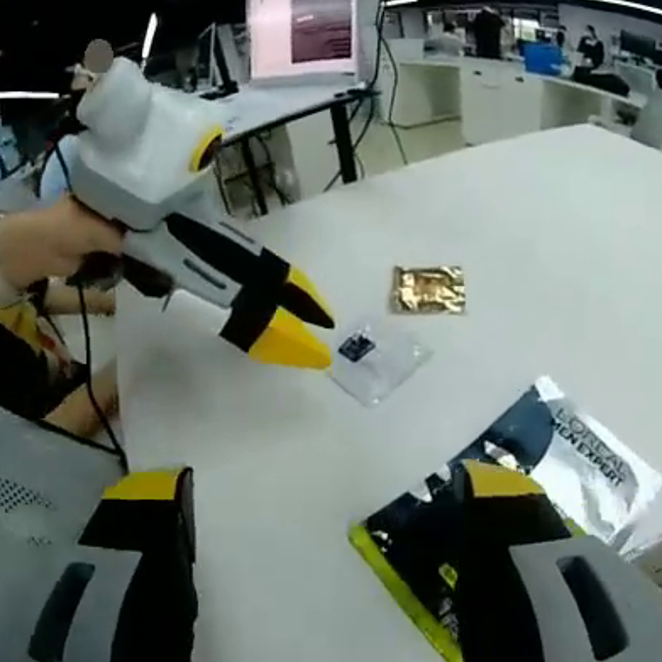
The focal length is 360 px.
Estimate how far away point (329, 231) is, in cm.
40.6
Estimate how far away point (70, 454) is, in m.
0.186
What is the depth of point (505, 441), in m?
0.182
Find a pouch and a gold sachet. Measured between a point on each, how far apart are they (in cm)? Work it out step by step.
Pouch: pixel (591, 468), depth ≈ 15.2 cm
Gold sachet: pixel (429, 288), depth ≈ 30.0 cm
Difference in the image plane ≈ 12.9 cm
Depth difference = 30.0 - 15.2 = 14.8 cm
Distance = √(difference in the image plane² + depth difference²) = √(12.9² + 14.8²) = 19.6 cm
